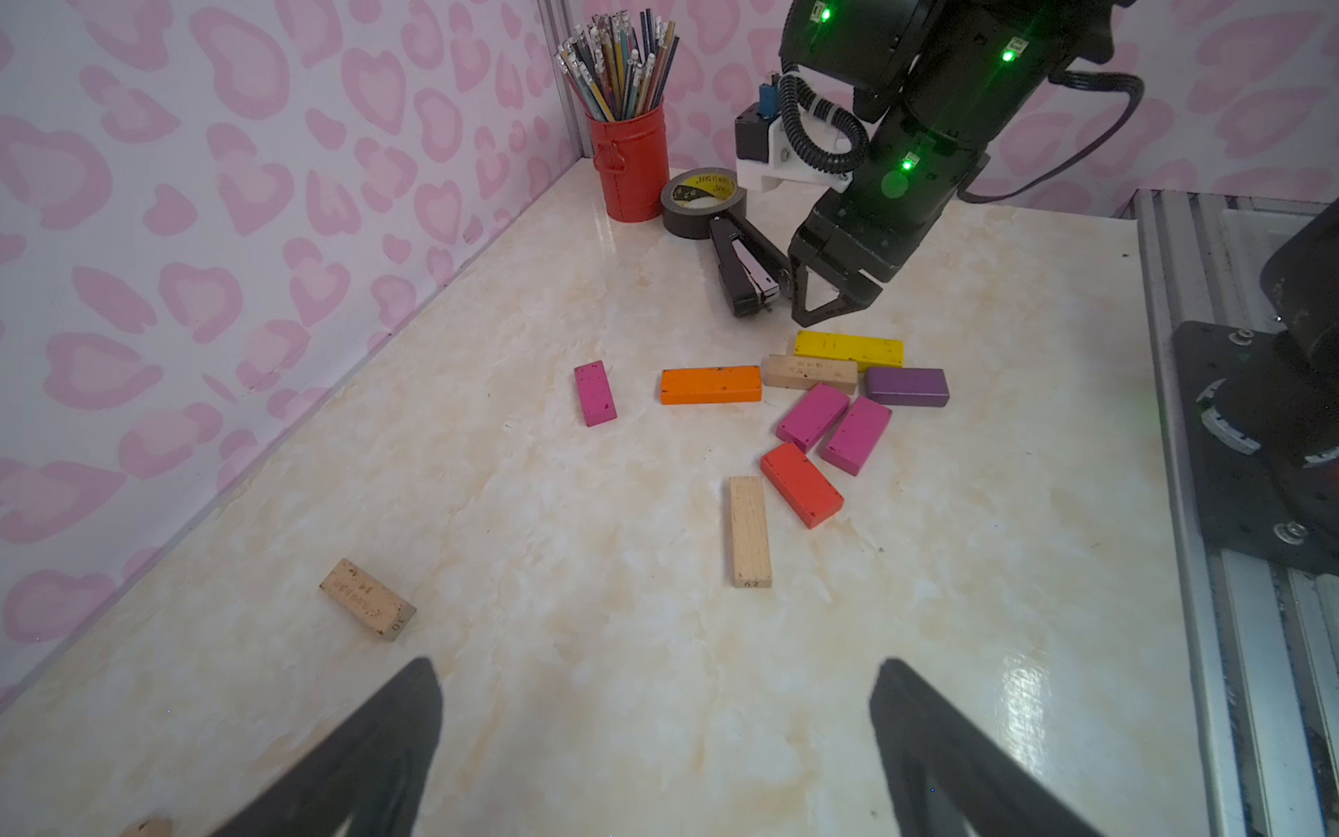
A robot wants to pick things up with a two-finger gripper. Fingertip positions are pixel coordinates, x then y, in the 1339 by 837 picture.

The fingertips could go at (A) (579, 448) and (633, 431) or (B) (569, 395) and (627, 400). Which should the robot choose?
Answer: B

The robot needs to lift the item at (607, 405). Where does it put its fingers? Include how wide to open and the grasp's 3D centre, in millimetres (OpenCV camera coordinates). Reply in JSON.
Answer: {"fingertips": [[571, 405], [622, 390]], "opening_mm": 49, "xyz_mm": [-55, -15, 436]}

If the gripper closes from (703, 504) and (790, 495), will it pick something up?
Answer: No

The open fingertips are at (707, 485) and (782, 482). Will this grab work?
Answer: No

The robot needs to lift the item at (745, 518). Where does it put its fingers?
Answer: [[718, 533], [780, 532]]

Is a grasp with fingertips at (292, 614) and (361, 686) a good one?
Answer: No

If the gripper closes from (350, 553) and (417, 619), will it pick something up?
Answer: Yes

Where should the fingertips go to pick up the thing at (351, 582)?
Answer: [[345, 629], [392, 571]]

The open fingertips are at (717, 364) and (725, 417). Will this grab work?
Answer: Yes

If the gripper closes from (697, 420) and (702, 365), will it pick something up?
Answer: Yes

